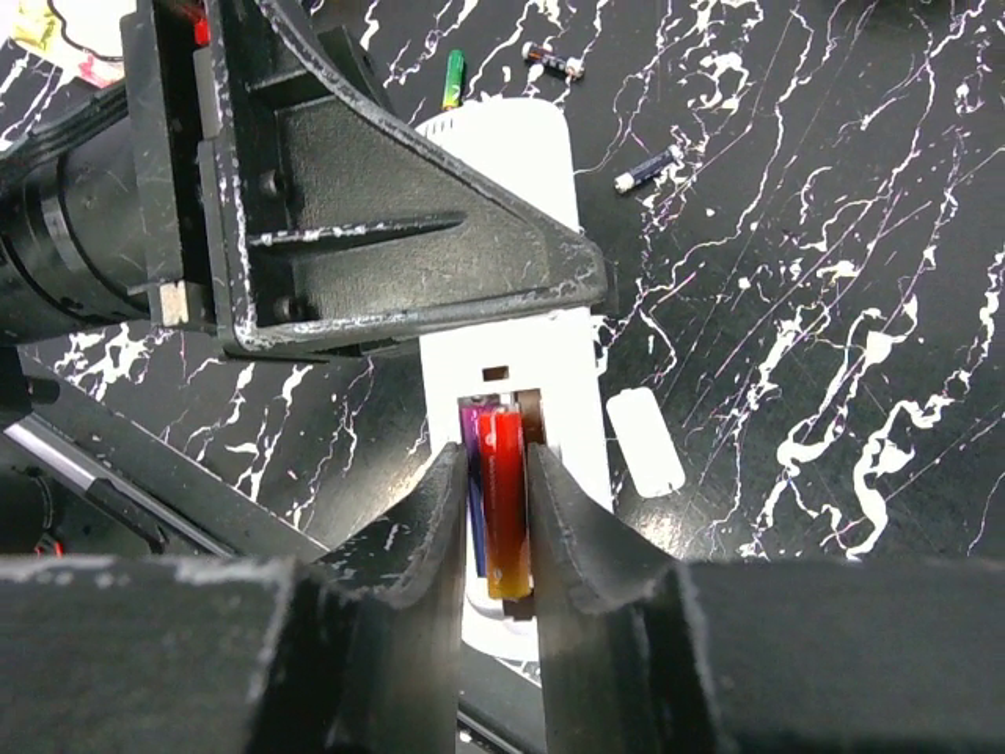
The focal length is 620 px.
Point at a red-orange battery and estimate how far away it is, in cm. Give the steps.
Position in the image: (500, 432)
Endpoints: (499, 409), (510, 599)
Apparent size = sqrt((510 - 499)^2 + (599 - 409)^2) = 190 px
Actual size ≈ 4.3 cm
Depth = focal length * actual size / apparent size = 620 * 4.3 / 190 = 14.0 cm
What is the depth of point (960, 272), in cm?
34.1
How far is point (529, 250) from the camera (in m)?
0.138
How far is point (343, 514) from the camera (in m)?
0.373
